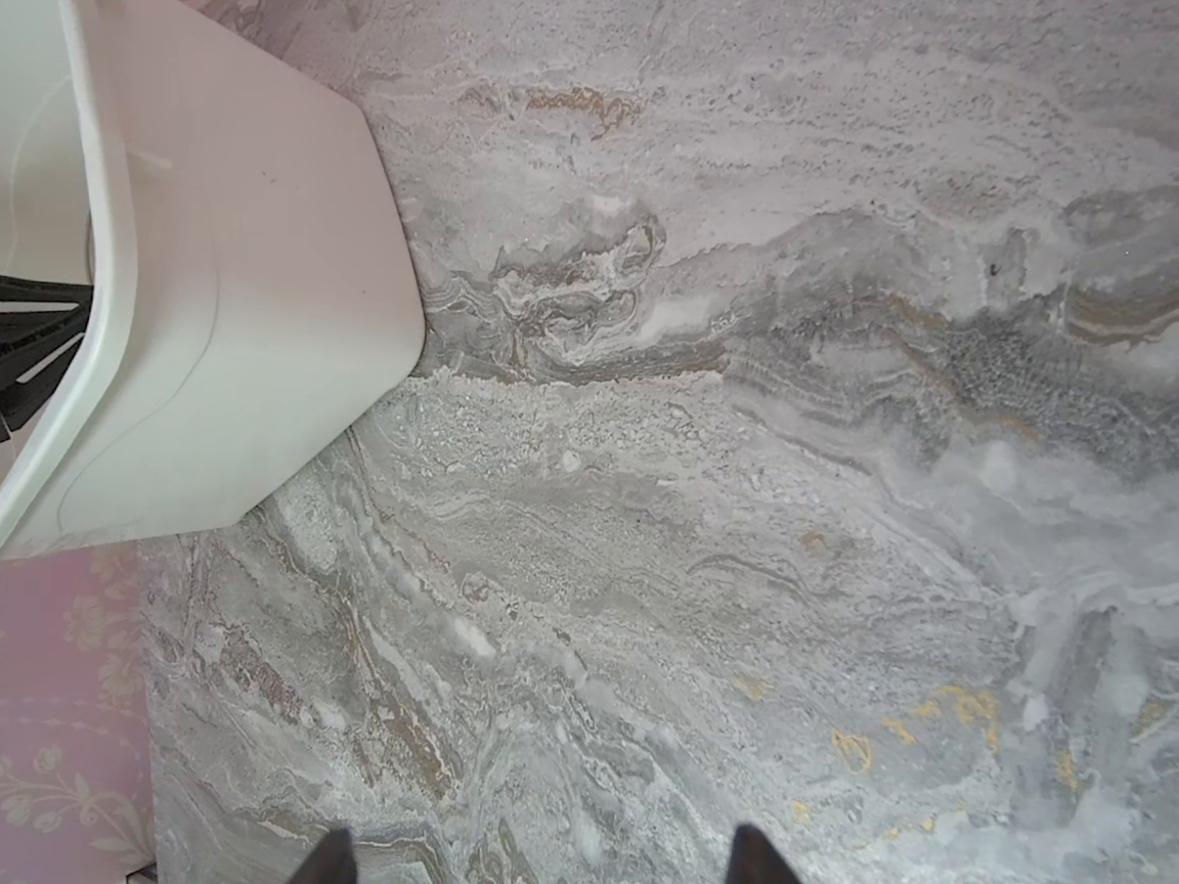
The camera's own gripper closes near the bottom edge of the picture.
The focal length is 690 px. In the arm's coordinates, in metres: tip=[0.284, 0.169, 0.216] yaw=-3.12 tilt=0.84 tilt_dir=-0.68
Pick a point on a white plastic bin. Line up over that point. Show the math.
White plastic bin: at (153, 167)
Where the gripper would land: (894, 637)
Offset right in the picture ≈ -0.233 m
Offset up in the picture ≈ 0.175 m
Picture right, in the arm's axes = (cos(yaw), sin(yaw)) = (cos(-3.12), sin(-3.12)) = (-1.000, -0.022)
Picture up, in the arm's axes = (-sin(yaw), cos(yaw)) = (0.022, -1.000)
Move = offset right · picture right + offset up · picture up = -0.233 · (-1.000, -0.022) + 0.175 · (0.022, -1.000) = (0.237, -0.170) m
Goal = tip + move = (0.284, 0.169) + (0.237, -0.170) = (0.521, -0.001) m
Distance to move = √(0.237² + (-0.170)²) = 0.292 m
Lined up before the move (within 0.02 m)? 0.292 ≥ 0.02, so no
